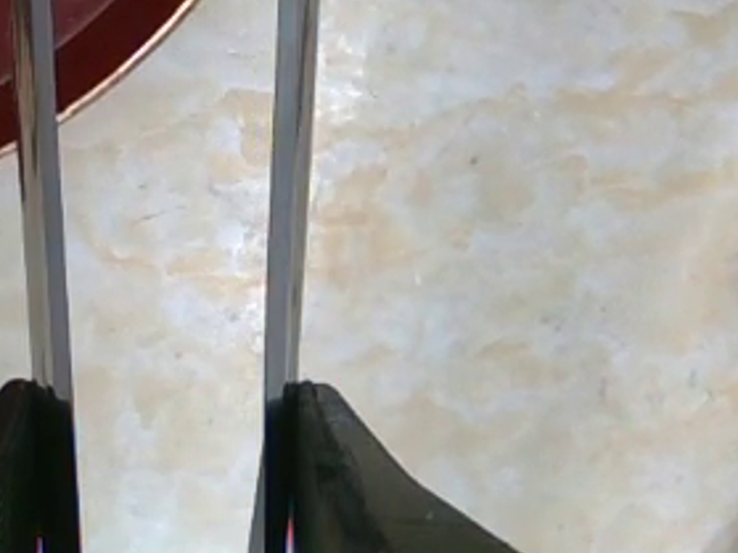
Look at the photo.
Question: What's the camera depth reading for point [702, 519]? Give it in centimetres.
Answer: 50 centimetres or so.

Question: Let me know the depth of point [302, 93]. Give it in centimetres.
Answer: Approximately 35 centimetres.

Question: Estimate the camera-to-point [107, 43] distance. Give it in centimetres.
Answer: I'd estimate 30 centimetres.

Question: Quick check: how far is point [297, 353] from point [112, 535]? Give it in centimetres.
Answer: About 9 centimetres, straight-line.

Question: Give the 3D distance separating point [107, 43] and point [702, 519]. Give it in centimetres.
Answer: 33 centimetres

